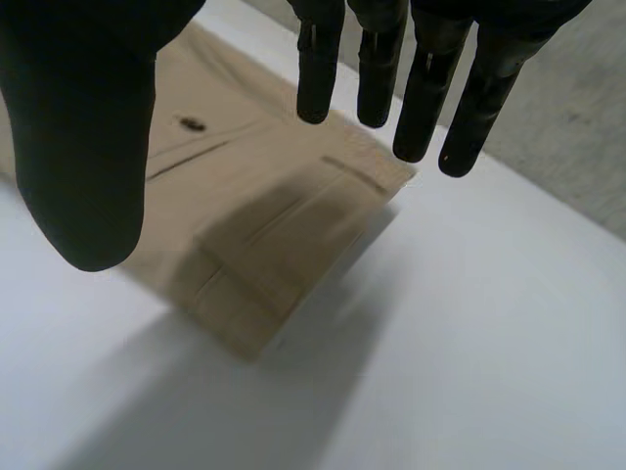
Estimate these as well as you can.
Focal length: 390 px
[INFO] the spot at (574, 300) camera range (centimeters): 38
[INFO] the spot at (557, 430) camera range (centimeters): 25
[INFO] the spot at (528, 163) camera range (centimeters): 59
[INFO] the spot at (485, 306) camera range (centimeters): 31
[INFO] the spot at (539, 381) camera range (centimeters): 28
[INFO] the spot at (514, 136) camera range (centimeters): 59
